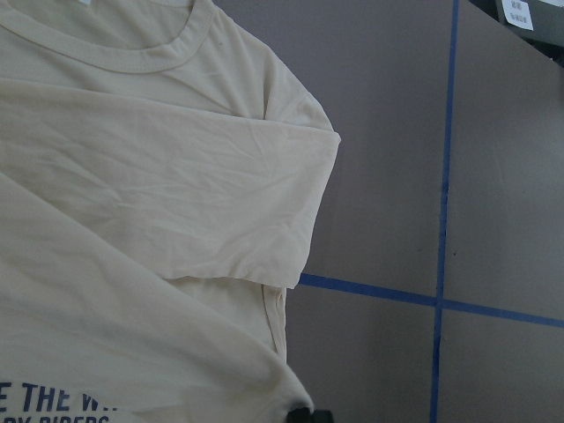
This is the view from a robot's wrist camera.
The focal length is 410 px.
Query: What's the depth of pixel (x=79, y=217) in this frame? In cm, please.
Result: about 27.7 cm
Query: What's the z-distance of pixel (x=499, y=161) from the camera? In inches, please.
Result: about 20.7 in
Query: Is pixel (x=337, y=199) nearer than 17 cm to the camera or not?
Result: no
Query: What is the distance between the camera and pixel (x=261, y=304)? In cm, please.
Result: about 33.5 cm
